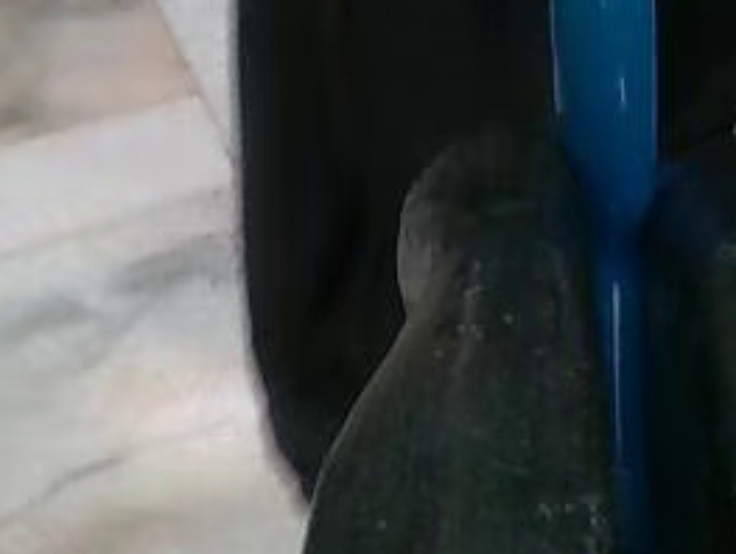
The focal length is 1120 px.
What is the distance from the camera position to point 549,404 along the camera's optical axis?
0.206 ft

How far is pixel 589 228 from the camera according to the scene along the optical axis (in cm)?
9.0

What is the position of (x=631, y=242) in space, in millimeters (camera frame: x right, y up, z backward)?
(22, 3, -92)

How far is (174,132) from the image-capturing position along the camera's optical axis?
1.02 meters

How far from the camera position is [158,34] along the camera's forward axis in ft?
3.54

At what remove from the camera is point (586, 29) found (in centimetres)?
9.3

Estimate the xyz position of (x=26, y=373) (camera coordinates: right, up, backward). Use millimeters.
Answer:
(-264, -73, -935)

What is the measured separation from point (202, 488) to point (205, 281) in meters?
0.17

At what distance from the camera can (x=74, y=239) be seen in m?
0.99

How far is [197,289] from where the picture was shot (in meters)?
0.94

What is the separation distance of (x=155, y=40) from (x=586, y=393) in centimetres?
106.0

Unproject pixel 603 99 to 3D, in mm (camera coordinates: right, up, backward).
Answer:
(20, 15, -93)

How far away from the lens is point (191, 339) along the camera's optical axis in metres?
0.92

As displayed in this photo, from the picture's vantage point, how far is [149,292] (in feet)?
3.12
